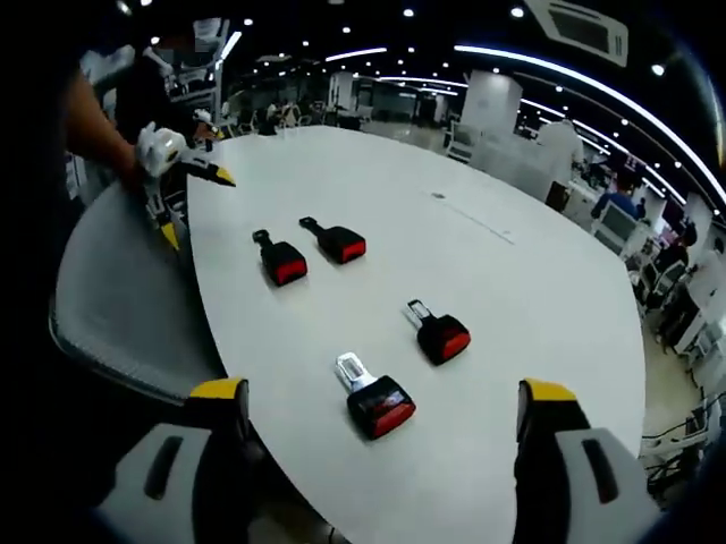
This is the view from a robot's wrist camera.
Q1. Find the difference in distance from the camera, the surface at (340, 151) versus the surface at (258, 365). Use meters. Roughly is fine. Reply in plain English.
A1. The surface at (340, 151) is 0.74 metres farther back.

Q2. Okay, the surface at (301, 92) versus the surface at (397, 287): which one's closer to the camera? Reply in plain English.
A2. the surface at (397, 287)

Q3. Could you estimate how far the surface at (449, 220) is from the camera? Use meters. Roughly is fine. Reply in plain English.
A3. It's roughly 0.51 metres from the lens.

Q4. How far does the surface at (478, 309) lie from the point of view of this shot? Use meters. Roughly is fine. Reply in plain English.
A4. I'd estimate 0.32 metres.

